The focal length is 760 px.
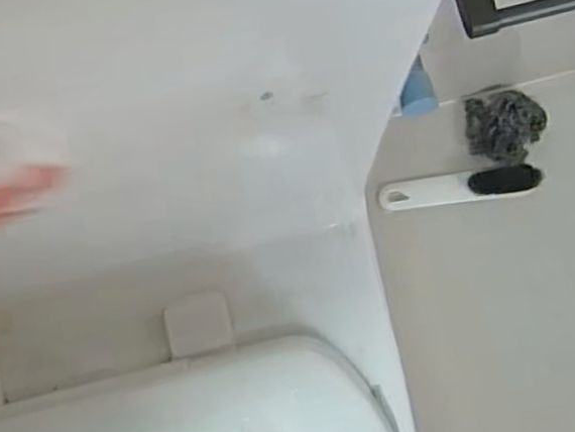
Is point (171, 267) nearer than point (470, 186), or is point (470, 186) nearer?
point (171, 267)

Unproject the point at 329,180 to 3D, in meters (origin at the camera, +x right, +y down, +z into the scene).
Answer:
(0.026, -0.023, 0.480)

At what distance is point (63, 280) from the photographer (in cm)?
47.2

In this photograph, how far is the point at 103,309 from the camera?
1.561ft

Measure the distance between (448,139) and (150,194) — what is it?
509 mm

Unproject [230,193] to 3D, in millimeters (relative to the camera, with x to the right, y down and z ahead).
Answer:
(-35, -14, 471)

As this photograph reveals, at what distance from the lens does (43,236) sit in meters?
0.46

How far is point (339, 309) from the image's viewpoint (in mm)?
487

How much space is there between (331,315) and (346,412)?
68 mm

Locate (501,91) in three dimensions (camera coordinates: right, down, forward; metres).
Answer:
(0.252, -0.146, 0.889)

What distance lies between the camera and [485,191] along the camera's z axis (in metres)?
0.87

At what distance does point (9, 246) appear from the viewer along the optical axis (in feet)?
1.51

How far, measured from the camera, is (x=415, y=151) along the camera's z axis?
0.90 meters

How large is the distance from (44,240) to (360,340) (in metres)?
0.20

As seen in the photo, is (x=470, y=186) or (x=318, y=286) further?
(x=470, y=186)

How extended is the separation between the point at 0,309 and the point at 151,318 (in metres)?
0.09

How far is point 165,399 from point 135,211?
0.379ft

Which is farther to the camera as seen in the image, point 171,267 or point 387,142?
point 387,142

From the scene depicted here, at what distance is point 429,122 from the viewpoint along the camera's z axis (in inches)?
35.46

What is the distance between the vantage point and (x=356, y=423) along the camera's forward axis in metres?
0.44

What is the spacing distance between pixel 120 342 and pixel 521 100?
0.59m
